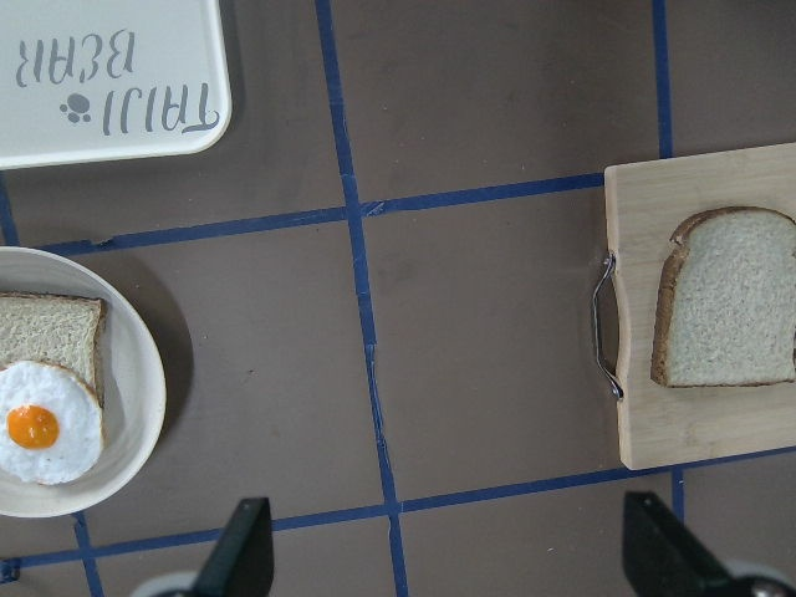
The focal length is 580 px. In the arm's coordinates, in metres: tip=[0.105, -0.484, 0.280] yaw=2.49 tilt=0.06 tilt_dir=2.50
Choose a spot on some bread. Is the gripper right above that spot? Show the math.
Bread: at (725, 317)
Spot straight below the gripper: (394, 334)
Offset right in the image ≈ 0.247 m
Offset up in the image ≈ 0.007 m
Image right, in the arm's axes = (cos(yaw), sin(yaw)) = (cos(2.49), sin(2.49)) = (-0.795, 0.606)
Image up, in the arm's axes = (-sin(yaw), cos(yaw)) = (-0.606, -0.795)
Move = offset right × image right + offset up × image up = 0.247 × (-0.795, 0.606) + 0.007 × (-0.606, -0.795) = (-0.201, 0.144) m
New position = tip + move = (0.105, -0.484) + (-0.201, 0.144) = (-0.096, -0.340) m
Distance to move = √((-0.201)² + 0.144²) = 0.247 m
Lined up (within 0.02 m)? 0.247 ≥ 0.02, so no
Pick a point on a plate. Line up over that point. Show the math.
Plate: at (133, 378)
Spot straight below the gripper: (394, 334)
Offset right in the image ≈ -0.193 m
Offset up in the image ≈ -0.025 m
Image right, in the arm's axes = (cos(yaw), sin(yaw)) = (cos(2.49), sin(2.49)) = (-0.795, 0.606)
Image up, in the arm's axes = (-sin(yaw), cos(yaw)) = (-0.606, -0.795)
Move = offset right × image right + offset up × image up = -0.193 × (-0.795, 0.606) + (-0.025) × (-0.606, -0.795) = (0.169, -0.097) m
New position = tip + move = (0.105, -0.484) + (0.169, -0.097) = (0.274, -0.581) m
Distance to move = √(0.169² + (-0.097)²) = 0.195 m
Lined up before moving (within 0.02 m)? 0.195 ≥ 0.02, so no
